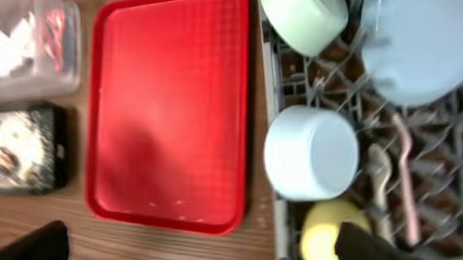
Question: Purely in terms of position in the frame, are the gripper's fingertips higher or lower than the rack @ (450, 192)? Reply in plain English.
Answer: The gripper's fingertips are lower in the frame.

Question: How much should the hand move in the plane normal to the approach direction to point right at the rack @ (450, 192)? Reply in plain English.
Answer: Aligning the claw with the rack @ (450, 192) in the gripper frame takes 297 mm to the right and 137 mm down.

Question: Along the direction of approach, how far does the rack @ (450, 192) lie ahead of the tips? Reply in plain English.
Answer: Only counting the approach direction, the rack @ (450, 192) is forward of the fingertip plane by 208 mm.

